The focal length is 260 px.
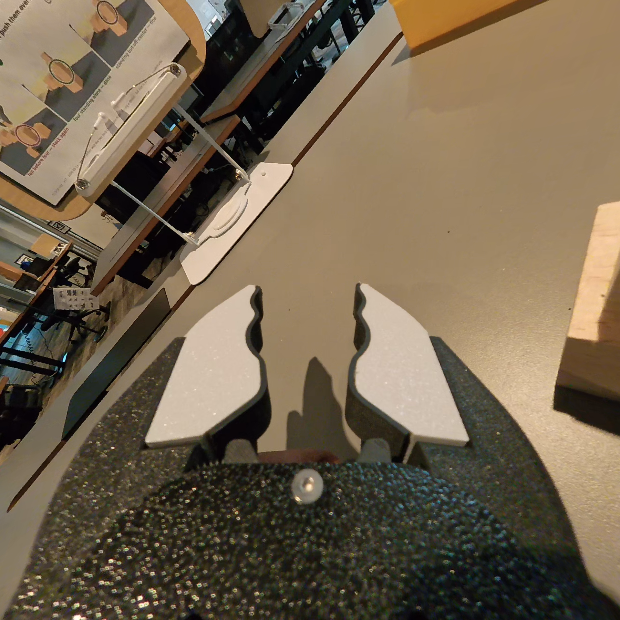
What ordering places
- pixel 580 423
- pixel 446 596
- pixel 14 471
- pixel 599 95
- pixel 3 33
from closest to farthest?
pixel 446 596 → pixel 580 423 → pixel 599 95 → pixel 3 33 → pixel 14 471

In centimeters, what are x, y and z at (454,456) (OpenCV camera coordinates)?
(3.3, 3.3, 6.0)

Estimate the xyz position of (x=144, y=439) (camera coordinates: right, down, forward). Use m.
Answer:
(-0.039, 0.030, 0.061)

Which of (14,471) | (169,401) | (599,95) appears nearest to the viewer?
(169,401)

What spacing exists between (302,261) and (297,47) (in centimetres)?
184.9

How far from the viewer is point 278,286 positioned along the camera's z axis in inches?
10.12

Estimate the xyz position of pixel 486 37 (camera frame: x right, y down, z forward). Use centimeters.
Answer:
(17.2, -26.6, 25.4)

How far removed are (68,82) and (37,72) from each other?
2.8 cm

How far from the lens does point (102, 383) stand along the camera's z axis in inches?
15.96

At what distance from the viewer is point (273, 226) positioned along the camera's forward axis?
32.5cm

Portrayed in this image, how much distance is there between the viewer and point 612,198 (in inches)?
5.05

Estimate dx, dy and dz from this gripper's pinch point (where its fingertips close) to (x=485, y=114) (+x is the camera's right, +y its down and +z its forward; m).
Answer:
(0.139, -0.144, 0.061)

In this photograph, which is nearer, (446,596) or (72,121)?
(446,596)

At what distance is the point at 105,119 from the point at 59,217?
0.142m

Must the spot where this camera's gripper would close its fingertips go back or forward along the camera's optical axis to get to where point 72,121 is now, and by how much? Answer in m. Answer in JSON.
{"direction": "forward", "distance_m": 0.181}

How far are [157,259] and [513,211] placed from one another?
4.137 metres

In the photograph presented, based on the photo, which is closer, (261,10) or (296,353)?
(296,353)

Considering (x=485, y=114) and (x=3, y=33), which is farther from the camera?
(x=3, y=33)

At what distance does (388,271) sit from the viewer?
0.187m

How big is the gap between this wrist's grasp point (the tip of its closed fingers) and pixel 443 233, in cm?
10.4

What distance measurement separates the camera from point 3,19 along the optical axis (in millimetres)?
278

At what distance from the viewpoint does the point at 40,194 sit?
13.21 inches

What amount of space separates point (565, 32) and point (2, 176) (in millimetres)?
586

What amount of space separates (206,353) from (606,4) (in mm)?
354

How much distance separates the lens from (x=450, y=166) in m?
0.200

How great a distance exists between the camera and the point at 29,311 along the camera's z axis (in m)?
3.158

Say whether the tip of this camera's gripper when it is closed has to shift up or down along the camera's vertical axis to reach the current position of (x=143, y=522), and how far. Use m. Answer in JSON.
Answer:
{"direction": "down", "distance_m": 0.046}
